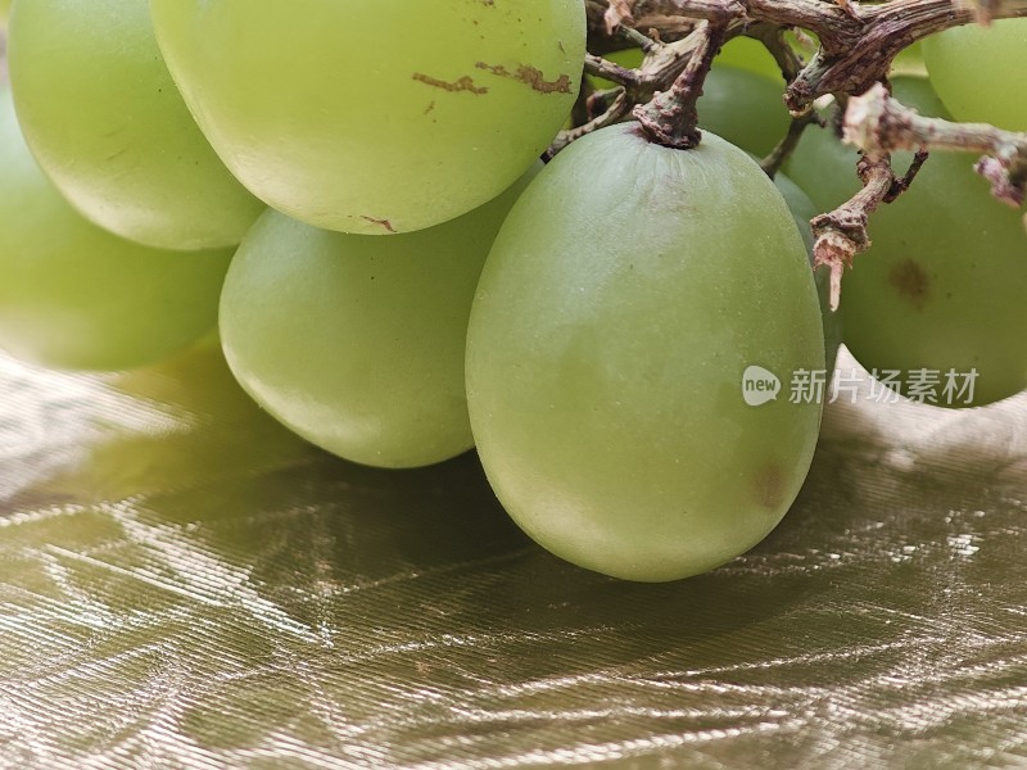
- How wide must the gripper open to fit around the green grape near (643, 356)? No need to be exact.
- 20 millimetres.
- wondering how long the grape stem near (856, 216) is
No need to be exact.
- 10 millimetres.
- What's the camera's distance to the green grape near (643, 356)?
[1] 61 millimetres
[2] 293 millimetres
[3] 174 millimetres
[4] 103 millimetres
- [4] 103 millimetres
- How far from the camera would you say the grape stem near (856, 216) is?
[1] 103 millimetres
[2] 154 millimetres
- [1] 103 millimetres
